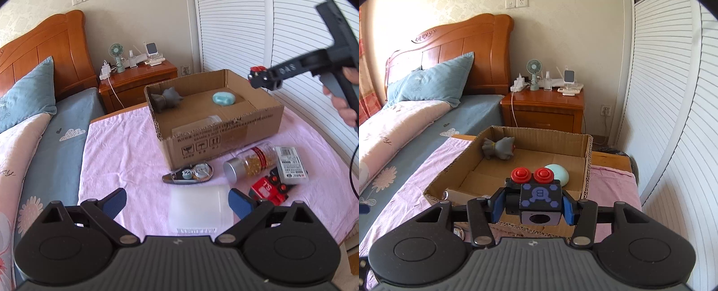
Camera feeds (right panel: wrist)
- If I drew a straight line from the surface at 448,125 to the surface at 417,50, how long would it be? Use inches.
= 44.8
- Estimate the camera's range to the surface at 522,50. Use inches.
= 41.7
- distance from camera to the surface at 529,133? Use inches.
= 15.6
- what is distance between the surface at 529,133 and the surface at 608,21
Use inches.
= 42.4
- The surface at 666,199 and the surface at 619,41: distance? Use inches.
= 41.3
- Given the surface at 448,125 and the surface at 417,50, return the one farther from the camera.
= surface at 417,50
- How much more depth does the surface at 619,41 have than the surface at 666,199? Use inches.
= 17.7
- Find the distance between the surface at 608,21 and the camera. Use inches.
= 30.7
